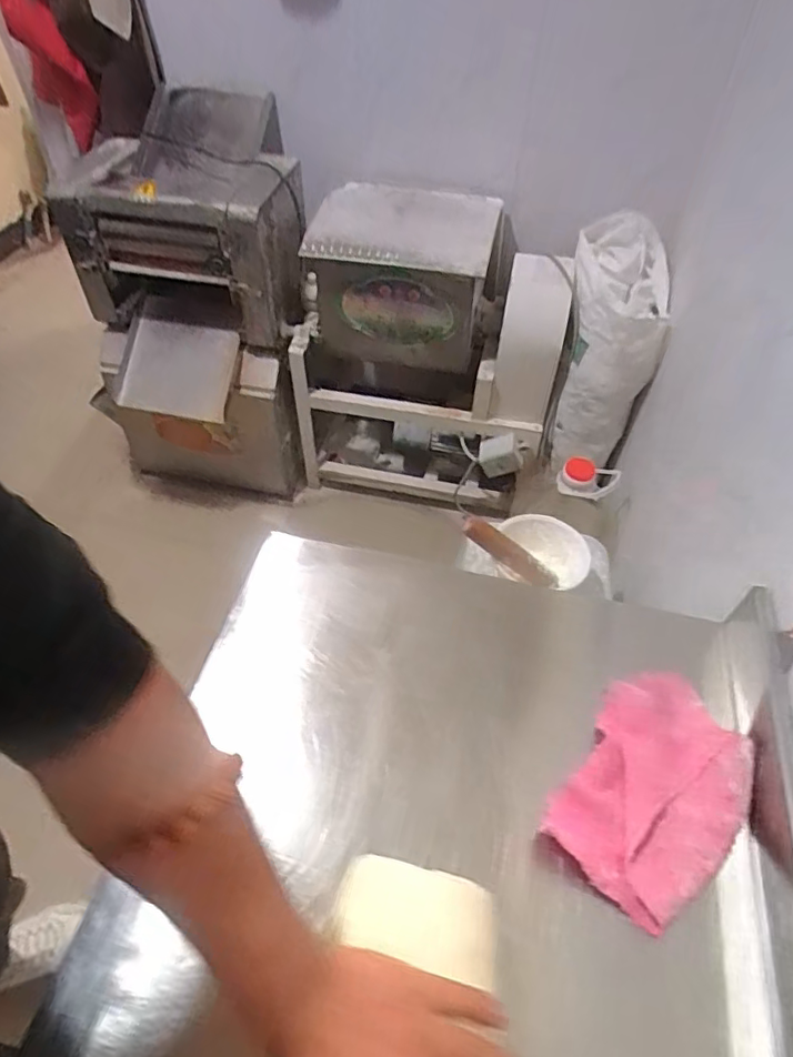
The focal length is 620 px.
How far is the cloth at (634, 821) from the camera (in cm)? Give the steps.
Edge pixels: (714, 718), (583, 878)
Physical span ≈ 20.5 cm
Span in the image = √((714 - 583)² + (878 - 718)²) = 207 px
Distance from the camera = focal length × physical span / span in the image = 620 × 20.5 / 207 = 61.4 cm
